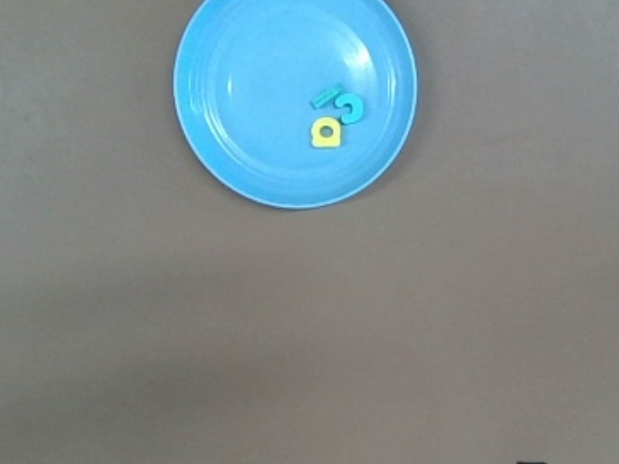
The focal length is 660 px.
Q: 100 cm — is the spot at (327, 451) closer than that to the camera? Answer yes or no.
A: Yes
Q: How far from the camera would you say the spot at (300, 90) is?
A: 55.4 cm
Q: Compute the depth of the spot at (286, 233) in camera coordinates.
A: 58.2 cm
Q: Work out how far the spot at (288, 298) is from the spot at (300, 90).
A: 18.2 cm
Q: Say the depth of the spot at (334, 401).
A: 60.8 cm
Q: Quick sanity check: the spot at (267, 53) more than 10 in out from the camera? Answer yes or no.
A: Yes
